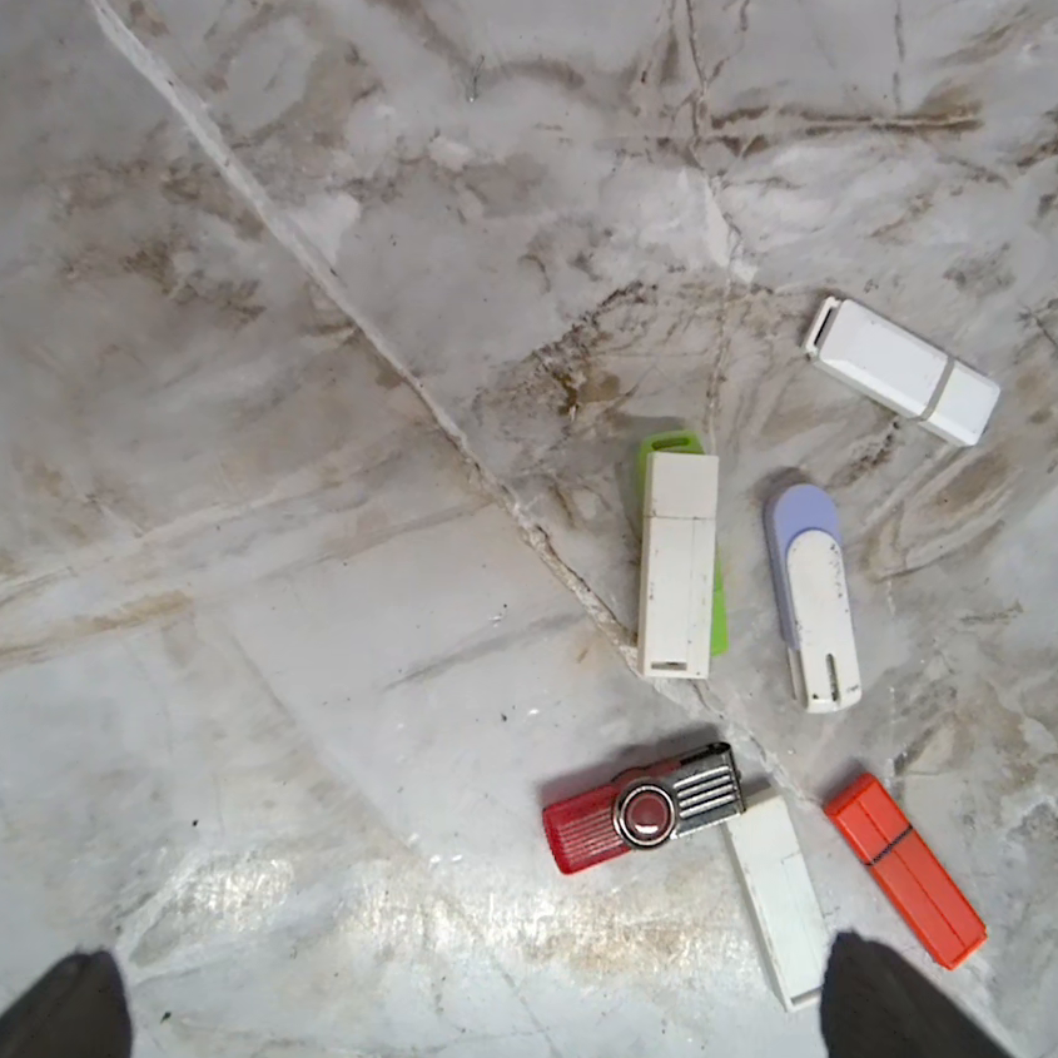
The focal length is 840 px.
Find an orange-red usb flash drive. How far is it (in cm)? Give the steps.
Position in the image: (870, 819)
Opposite edges: (847, 789), (970, 955)
Size in pixels = √((970 - 847)² + (955 - 789)²) = 207 px
Real size ≈ 5.6 cm
Depth = focal length · real size / size in pixels = 840 · 5.6 / 207 = 22.7 cm
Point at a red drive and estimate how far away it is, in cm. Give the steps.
Position in the image: (670, 799)
Opposite edges: (547, 839), (738, 777)
Size in pixels = √((738 - 547)² + (839 - 777)²) = 201 px
Real size ≈ 5.4 cm
Depth = focal length · real size / size in pixels = 840 · 5.4 / 201 = 22.6 cm
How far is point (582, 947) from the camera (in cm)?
23.6
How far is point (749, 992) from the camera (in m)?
0.240
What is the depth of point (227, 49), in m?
0.226
